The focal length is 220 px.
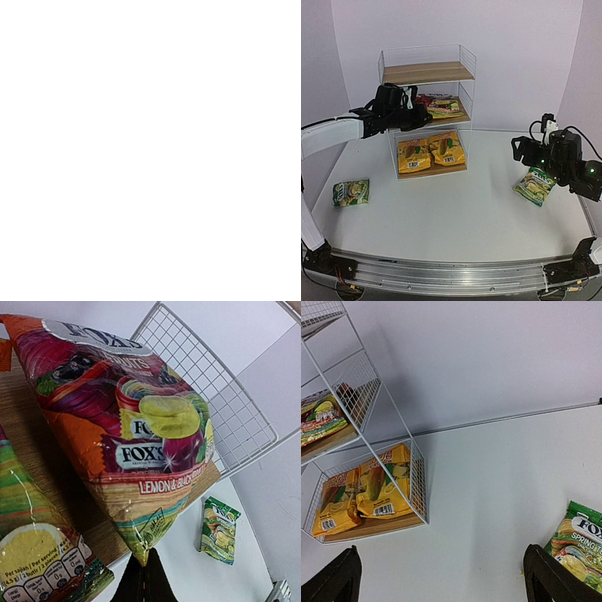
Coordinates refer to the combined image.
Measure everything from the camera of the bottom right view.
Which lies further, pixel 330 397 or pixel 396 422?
pixel 396 422

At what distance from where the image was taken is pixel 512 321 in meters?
0.427

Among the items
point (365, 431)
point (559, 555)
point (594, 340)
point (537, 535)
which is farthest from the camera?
point (365, 431)

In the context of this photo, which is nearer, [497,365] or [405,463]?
[405,463]

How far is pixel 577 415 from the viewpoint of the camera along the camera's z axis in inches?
20.04

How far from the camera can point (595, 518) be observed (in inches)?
11.90

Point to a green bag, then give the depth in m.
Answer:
(588, 542), 0.277 m

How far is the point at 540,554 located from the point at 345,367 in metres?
0.657

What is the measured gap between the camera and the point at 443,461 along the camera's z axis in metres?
0.547

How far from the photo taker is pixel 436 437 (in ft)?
2.051

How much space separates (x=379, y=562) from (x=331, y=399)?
329mm

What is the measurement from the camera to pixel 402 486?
41.9 centimetres

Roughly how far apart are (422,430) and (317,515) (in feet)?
1.357

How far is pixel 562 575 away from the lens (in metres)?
0.065

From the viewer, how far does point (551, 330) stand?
426 millimetres

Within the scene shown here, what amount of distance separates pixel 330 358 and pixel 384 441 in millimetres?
337

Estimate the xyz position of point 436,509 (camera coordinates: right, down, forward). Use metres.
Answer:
(-0.031, 0.125, 0.448)

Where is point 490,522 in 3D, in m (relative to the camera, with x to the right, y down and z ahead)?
(0.075, 0.135, 0.390)
